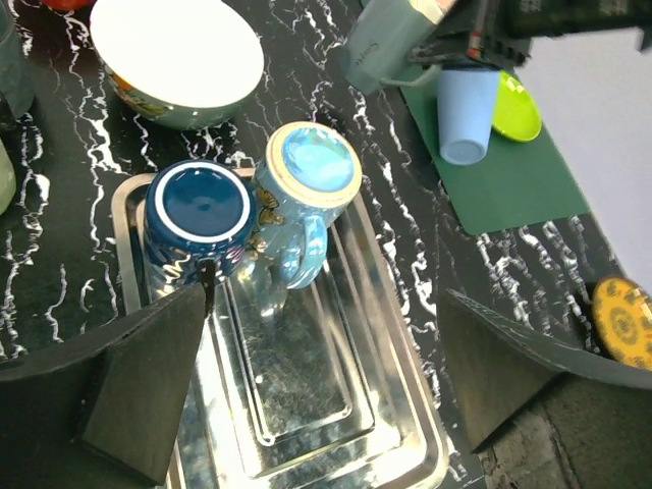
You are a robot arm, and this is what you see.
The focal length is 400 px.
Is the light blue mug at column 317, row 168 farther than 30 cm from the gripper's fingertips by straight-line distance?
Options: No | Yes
No
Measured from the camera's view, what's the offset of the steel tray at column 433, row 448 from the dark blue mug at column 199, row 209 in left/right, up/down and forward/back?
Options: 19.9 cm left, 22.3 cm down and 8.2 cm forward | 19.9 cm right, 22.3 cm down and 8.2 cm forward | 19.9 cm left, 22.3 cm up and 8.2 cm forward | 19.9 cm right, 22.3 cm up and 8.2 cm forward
19.9 cm right, 22.3 cm down and 8.2 cm forward
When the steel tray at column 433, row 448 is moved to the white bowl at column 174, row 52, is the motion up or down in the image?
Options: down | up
up
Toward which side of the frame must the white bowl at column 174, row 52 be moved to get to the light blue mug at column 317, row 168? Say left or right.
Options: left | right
right
